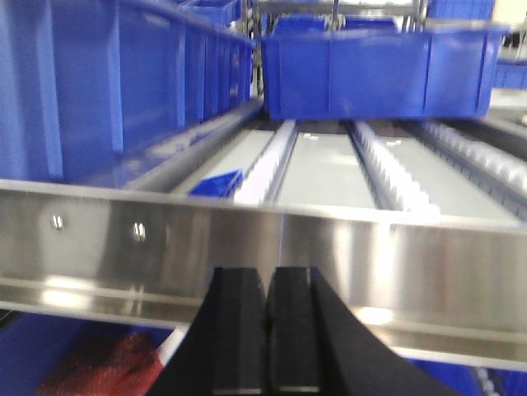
1. The blue bin near (x=363, y=73) less wide than 23 centimetres? Reply YES or NO.
YES
2. Give an estimate of the overall length of the blue bin near (x=363, y=73). Answer in cm.
42.1 centimetres
